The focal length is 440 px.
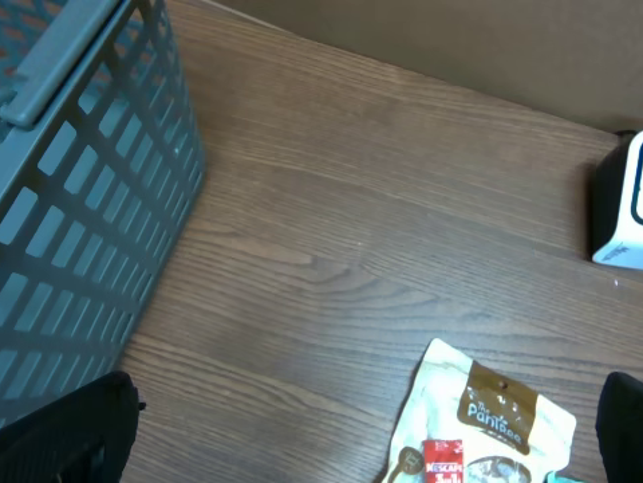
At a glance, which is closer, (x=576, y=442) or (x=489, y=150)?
(x=576, y=442)

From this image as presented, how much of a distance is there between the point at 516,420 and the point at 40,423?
0.390 meters

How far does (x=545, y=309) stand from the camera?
1.379 feet

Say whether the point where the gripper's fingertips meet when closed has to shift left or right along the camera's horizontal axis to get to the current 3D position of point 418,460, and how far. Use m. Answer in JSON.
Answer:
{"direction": "right", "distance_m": 0.075}

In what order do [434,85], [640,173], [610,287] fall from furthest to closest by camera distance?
[434,85], [610,287], [640,173]

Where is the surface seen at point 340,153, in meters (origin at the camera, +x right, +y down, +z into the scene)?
(0.022, -0.096, 0.475)

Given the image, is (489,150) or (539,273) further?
(489,150)

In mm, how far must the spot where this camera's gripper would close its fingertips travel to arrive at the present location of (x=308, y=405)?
325

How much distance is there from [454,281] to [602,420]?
35.7 cm

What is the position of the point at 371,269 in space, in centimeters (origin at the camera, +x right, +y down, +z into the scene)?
(5.1, 2.8, 43.6)

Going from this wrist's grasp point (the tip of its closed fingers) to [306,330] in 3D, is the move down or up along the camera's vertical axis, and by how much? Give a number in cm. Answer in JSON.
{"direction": "down", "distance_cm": 5.1}

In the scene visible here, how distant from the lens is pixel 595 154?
0.473m

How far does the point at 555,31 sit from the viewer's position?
1.324 ft

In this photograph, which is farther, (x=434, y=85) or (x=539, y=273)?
(x=434, y=85)

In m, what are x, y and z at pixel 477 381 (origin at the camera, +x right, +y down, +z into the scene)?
(0.143, 0.128, 0.385)

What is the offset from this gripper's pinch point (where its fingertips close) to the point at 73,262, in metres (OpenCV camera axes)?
(-0.149, -0.022, 0.166)

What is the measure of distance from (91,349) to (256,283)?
0.154 metres

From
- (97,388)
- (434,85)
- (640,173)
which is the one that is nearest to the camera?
(97,388)

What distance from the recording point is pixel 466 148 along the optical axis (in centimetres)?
47.6

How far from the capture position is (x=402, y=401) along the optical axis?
0.397m

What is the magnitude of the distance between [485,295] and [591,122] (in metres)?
0.254

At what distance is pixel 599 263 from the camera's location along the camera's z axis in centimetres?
43.3

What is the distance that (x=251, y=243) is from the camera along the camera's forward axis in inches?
17.53

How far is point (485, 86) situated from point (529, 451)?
0.390 metres

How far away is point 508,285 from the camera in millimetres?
428

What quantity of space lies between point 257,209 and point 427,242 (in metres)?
0.179

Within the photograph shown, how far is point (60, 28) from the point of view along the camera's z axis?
0.607 ft
